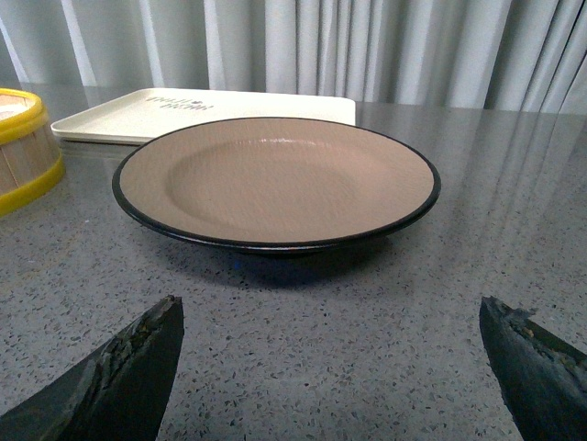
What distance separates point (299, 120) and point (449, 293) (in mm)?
209

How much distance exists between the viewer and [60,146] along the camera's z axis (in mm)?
431

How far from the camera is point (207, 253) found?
247 mm

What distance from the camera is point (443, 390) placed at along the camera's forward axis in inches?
6.37

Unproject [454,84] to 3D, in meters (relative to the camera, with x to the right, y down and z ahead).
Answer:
(0.290, -0.253, 0.656)

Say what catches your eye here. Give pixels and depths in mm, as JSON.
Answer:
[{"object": "tray", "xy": [184, 110], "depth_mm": 600}, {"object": "plate", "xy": [276, 179], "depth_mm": 305}]

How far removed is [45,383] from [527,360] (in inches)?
7.34

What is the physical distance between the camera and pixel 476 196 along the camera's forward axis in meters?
0.337

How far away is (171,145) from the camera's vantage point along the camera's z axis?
292mm

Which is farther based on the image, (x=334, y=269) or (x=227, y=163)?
(x=227, y=163)

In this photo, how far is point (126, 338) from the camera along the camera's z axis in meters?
0.078

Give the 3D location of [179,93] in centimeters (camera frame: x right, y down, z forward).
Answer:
(-21.6, -24.8, 68.6)

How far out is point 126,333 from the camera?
0.079m

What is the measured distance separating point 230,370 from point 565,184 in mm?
375

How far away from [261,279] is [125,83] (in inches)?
28.11

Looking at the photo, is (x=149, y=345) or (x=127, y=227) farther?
(x=127, y=227)

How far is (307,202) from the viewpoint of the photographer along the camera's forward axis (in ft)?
0.912

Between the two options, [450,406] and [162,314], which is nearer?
[162,314]
